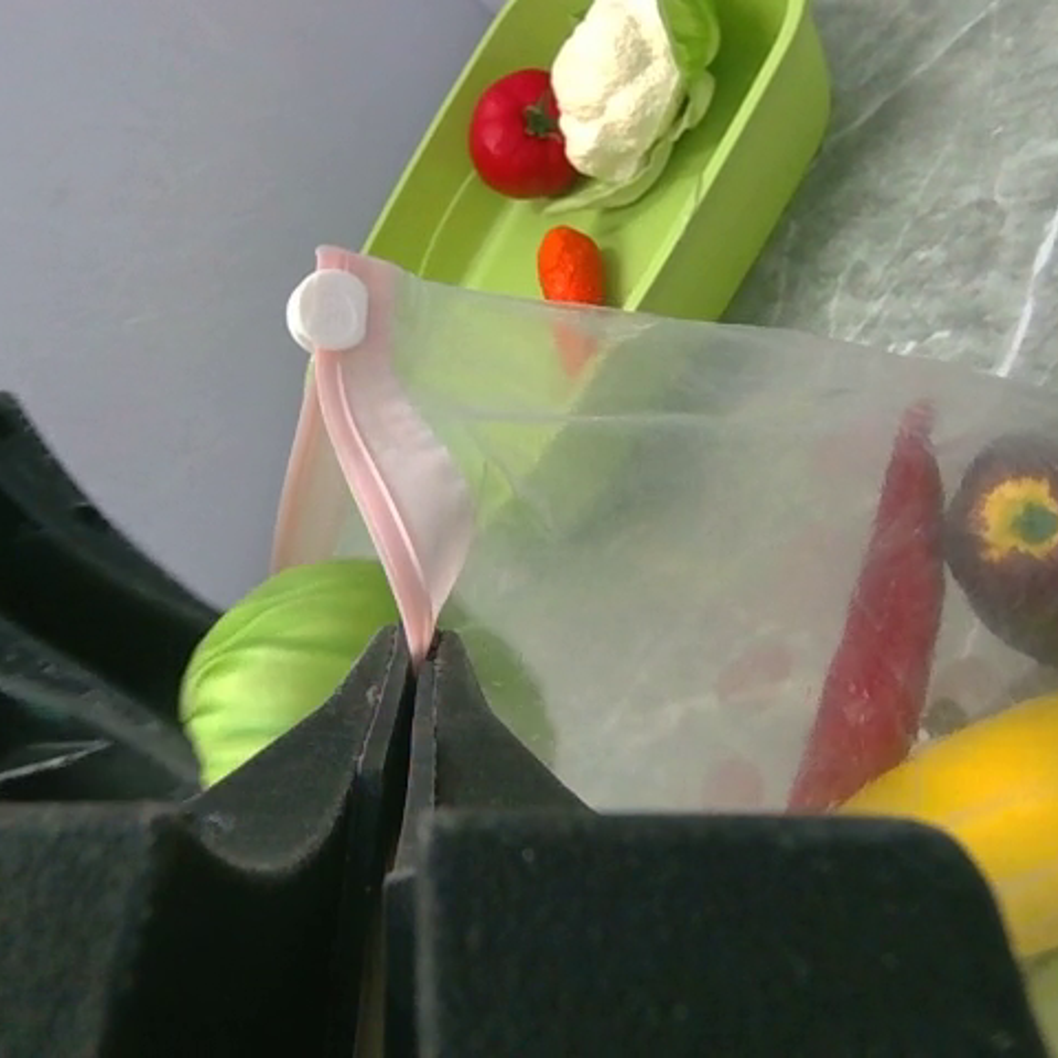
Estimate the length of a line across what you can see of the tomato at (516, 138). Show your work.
Real size ≈ 7.6 cm
Endpoints: (500, 80), (533, 197)
Size in pixels = √((533 − 500)² + (197 − 80)²) = 122 px
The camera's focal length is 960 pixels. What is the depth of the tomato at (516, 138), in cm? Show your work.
Distance from the camera = focal length × real size ÷ size in pixels = 960 × 7.6 ÷ 122 = 59.8 cm
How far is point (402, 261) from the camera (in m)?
0.685
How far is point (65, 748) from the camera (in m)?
0.215
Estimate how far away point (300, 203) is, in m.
0.759
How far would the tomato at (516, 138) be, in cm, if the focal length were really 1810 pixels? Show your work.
Distance from the camera = focal length × real size ÷ size in pixels = 1810 × 7.6 ÷ 122 = 112.8 cm
